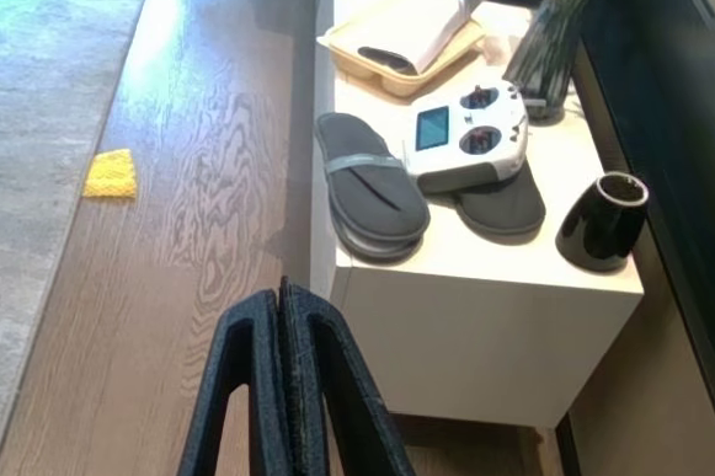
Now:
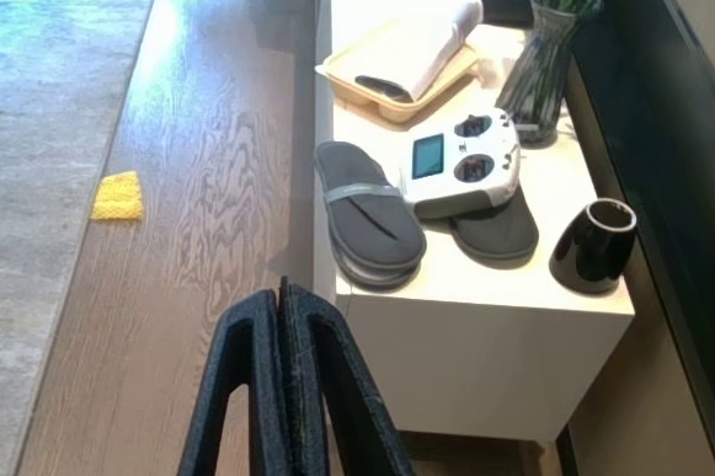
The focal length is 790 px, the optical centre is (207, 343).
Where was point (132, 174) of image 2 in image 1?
[125, 151]
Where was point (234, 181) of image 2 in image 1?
[230, 161]
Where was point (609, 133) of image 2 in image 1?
[617, 112]
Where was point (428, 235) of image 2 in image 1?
[432, 208]
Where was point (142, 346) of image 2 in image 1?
[132, 324]
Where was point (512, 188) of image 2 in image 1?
[519, 162]
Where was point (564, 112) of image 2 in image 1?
[571, 90]
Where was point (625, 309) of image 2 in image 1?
[634, 287]
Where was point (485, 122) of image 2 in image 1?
[492, 94]
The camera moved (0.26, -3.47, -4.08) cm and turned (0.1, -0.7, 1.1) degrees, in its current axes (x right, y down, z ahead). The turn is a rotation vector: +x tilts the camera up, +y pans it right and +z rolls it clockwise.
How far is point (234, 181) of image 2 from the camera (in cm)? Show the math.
In image 1: (230, 161)
Lens distortion: small
With the camera's turn undone = (230, 161) rotated by (-0.1, 0.7, -1.1) degrees = (236, 162)
Parallax in y = 162 - 181 = -19 px
Pixels from centre = 162 - 343 = -181 px
Depth = (focal length × move down - pixels from centre × move ahead) / parallax = (790 × (-3.47) - (-181) × (-4.08)) / (-19) = (-2741.3 - 738.48) / (-19) = -3479.78 / (-19) = 183.1 cm
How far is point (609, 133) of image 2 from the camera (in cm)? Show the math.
In image 1: (617, 112)
Lens distortion: small
With the camera's turn undone = (617, 112) rotated by (-0.1, 0.7, -1.1) degrees = (625, 104)
Parallax in y = 104 - 133 = -29 px
Pixels from centre = 104 - 343 = -239 px
Depth = (focal length × move down - pixels from centre × move ahead) / parallax = (790 × (-3.47) - (-239) × (-4.08)) / (-29) = (-2741.3 - 975.12) / (-29) = -3716.42 / (-29) = 128.2 cm
